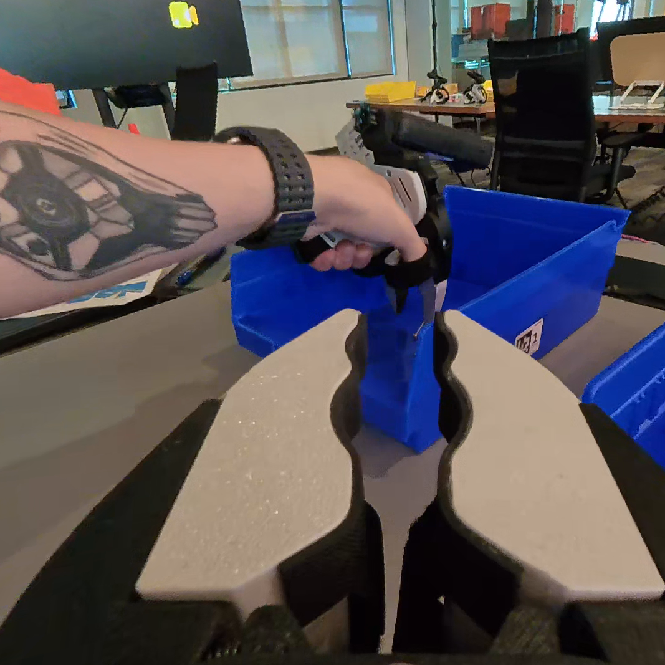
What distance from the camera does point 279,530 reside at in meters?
0.071

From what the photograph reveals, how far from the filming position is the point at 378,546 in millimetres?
270

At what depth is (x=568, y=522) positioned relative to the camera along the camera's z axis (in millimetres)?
67

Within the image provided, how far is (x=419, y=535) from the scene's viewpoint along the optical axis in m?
0.272

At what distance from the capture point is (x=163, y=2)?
342.7 cm

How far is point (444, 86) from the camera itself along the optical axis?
302.9 cm

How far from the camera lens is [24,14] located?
3.102 meters

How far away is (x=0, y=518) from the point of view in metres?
0.346
